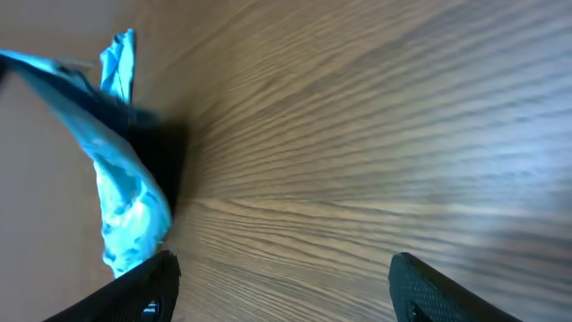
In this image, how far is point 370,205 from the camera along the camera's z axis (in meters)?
0.210

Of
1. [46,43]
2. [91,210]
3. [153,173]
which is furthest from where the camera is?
[91,210]

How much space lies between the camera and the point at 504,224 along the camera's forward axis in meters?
0.156

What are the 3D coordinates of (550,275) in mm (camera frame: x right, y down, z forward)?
(130, 56, 143)

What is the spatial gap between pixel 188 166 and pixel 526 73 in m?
0.361

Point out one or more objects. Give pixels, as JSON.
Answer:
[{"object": "blue shirt", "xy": [125, 187]}]

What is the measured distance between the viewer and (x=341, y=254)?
0.741ft

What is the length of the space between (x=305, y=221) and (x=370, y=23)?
0.166 metres

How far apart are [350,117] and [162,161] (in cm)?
34.0

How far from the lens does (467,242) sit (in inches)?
6.60

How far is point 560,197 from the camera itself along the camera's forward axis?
14.2 cm

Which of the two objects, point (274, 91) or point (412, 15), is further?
point (274, 91)

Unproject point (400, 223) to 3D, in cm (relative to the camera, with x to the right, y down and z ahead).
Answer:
(7.7, 4.2, 19.5)

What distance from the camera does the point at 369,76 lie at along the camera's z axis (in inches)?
8.46

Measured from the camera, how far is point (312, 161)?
0.819 ft

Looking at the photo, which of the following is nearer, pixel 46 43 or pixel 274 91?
pixel 274 91

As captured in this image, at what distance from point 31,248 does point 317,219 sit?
890 mm

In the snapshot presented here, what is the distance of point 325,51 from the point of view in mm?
244
